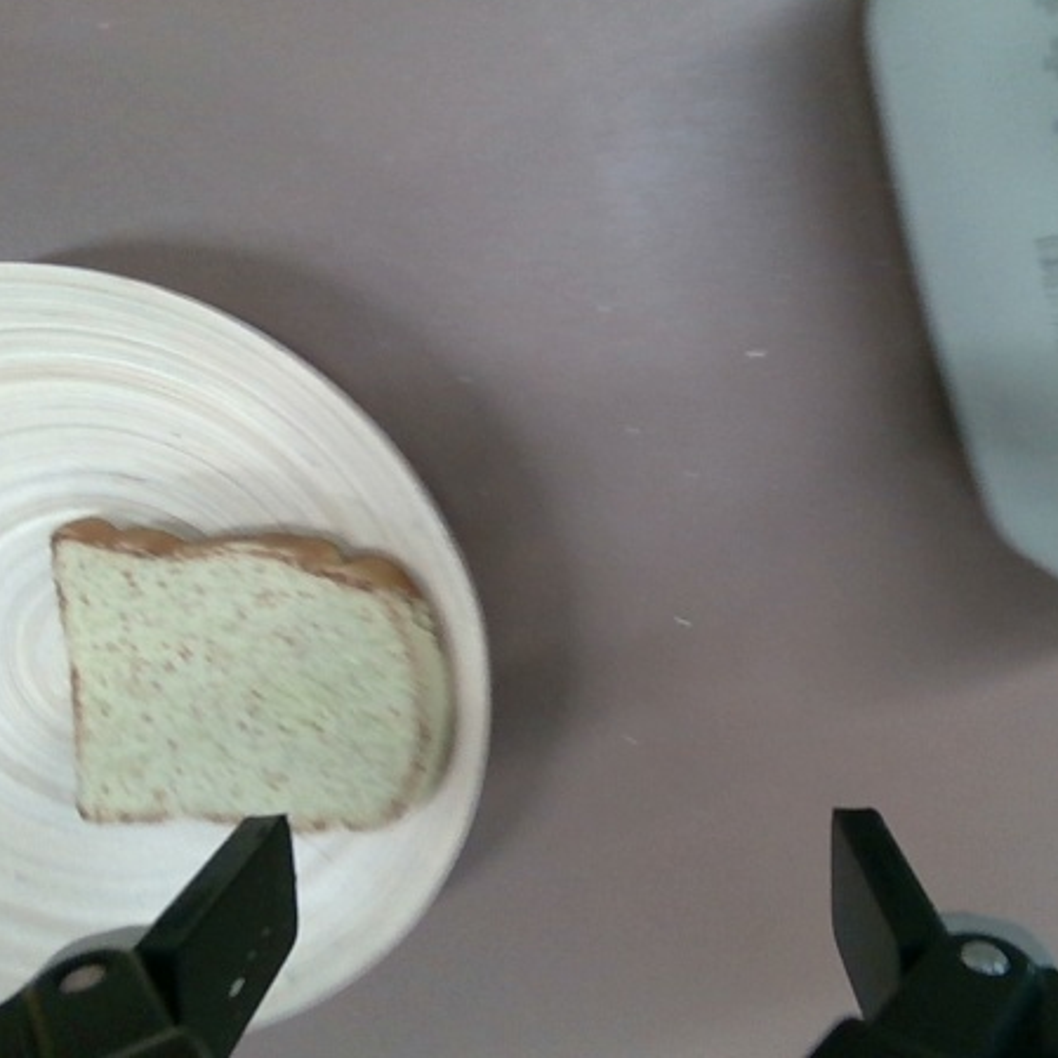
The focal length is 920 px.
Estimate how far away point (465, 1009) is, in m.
0.404
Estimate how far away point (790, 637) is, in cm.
36.7
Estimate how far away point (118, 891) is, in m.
0.384
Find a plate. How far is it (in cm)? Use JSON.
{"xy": [38, 397], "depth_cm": 32.7}
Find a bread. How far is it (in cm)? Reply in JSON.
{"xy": [265, 675], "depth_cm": 33.7}
